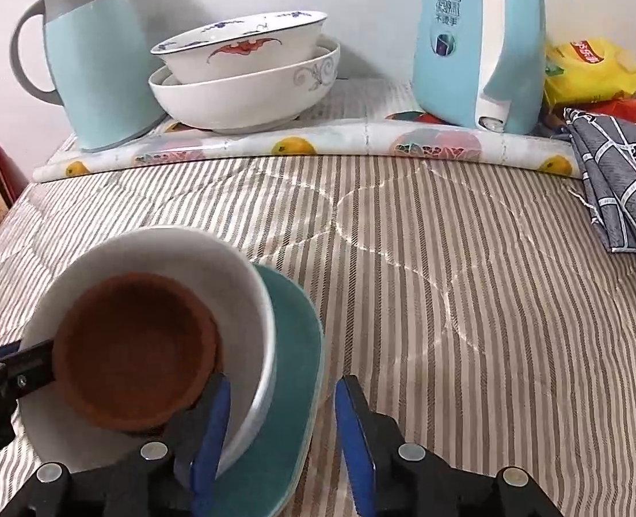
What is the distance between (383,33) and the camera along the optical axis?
37.6 centimetres

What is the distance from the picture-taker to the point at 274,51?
0.861 feet

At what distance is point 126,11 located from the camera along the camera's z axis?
28.5 cm

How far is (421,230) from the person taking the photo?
0.244m

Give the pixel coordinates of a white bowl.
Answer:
[240,282]

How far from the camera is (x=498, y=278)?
0.215 metres

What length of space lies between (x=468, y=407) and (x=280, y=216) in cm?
18.0

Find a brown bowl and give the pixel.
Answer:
[137, 349]

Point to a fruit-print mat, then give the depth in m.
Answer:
(334,144), 0.290 m

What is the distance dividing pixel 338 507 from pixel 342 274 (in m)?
0.137

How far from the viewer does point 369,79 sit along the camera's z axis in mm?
414

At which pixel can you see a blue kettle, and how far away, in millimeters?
(478, 29), 238 millimeters

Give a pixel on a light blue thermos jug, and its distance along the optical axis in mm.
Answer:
[85, 58], 274 mm

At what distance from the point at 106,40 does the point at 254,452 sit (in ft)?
1.318

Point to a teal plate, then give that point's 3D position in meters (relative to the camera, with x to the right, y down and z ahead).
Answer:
(293, 363), at (-0.010, 0.045, 0.146)

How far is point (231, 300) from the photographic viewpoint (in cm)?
14.5

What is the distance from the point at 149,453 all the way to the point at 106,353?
0.080m

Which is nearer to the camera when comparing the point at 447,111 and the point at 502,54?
the point at 502,54

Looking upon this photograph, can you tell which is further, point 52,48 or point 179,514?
point 52,48

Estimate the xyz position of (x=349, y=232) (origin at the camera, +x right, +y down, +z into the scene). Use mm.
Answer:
(22, -18, 246)

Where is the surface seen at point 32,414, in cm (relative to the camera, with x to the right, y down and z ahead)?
(-11.6, 6.1, 10.0)

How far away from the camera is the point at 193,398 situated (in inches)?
4.59
